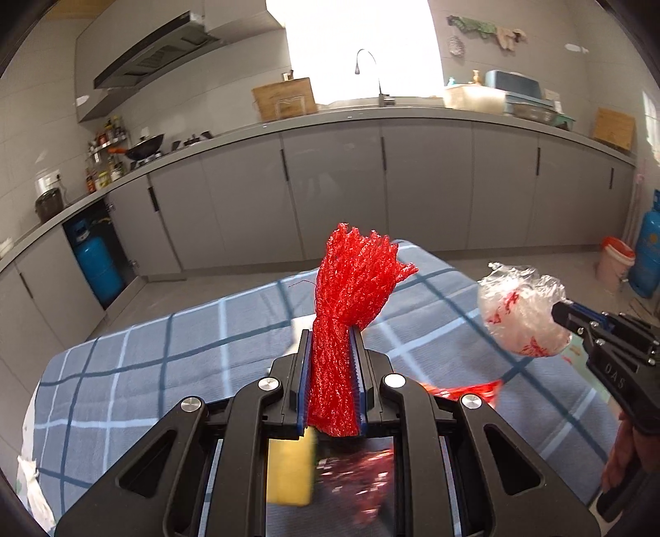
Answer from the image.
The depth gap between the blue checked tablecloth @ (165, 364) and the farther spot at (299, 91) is 89.2 cm.
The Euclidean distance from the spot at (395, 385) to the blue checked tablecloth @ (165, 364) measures 35.8 cm.
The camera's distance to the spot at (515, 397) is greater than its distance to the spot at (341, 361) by 8.8 cm.
